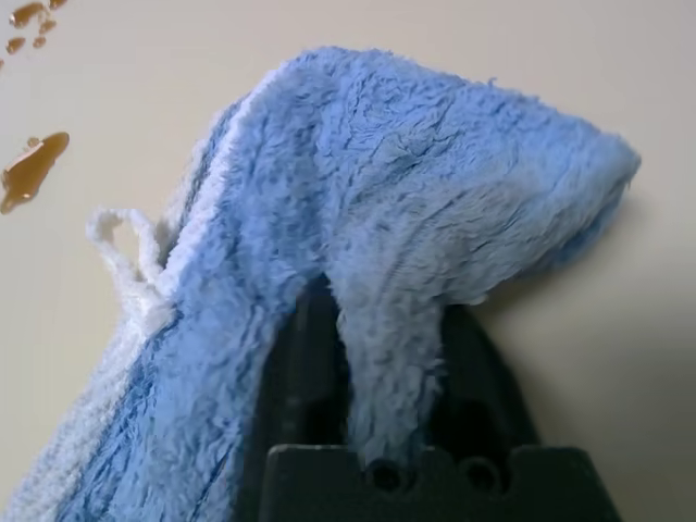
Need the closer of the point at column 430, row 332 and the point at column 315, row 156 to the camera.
The point at column 430, row 332 is in front.
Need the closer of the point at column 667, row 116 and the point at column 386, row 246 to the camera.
The point at column 386, row 246 is in front.
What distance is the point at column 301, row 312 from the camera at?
0.100 meters or so.
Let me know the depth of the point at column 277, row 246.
About 0.110 meters.
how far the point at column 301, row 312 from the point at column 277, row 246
About 0.020 meters, straight-line.
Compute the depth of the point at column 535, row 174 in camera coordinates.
Approximately 0.100 meters.
